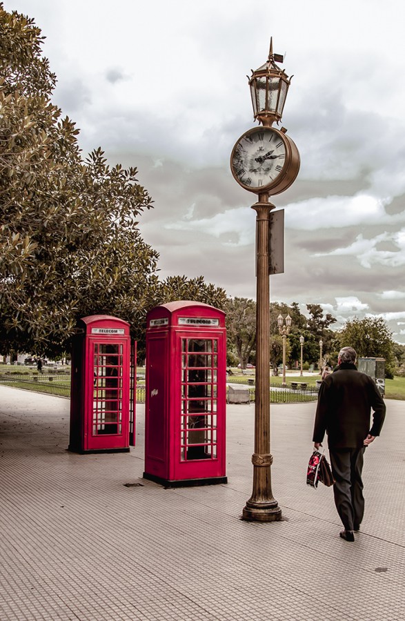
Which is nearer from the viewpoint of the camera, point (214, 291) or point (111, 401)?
point (111, 401)

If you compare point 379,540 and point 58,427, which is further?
point 58,427

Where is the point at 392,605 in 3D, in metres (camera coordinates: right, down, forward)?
(1.37, 2.12, 4.47)

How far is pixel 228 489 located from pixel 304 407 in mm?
16406

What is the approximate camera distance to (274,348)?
70938 mm

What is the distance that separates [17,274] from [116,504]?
4.04 m

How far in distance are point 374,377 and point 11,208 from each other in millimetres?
21235

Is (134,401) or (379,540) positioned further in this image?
(134,401)

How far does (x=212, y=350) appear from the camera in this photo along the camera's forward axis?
28.4 feet

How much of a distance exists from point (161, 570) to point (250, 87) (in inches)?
205

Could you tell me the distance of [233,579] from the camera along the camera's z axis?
16.1ft

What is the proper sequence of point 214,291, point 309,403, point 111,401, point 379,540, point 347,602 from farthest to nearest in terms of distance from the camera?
1. point 309,403
2. point 214,291
3. point 111,401
4. point 379,540
5. point 347,602

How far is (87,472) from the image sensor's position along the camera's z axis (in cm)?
955

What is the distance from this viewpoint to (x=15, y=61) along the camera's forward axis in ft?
39.6

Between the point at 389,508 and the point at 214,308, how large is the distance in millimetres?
3435

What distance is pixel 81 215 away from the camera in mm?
11773

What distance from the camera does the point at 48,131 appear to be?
43.2 ft

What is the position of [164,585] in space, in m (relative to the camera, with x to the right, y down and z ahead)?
(-0.29, 2.11, 4.78)

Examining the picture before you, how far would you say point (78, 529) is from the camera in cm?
630

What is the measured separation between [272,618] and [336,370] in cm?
283

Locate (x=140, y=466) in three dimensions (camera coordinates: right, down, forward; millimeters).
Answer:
(-1020, 2556, 10219)

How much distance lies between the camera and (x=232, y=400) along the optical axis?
83.2 feet

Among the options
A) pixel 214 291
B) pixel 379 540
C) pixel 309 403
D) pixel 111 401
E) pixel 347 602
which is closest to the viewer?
pixel 347 602
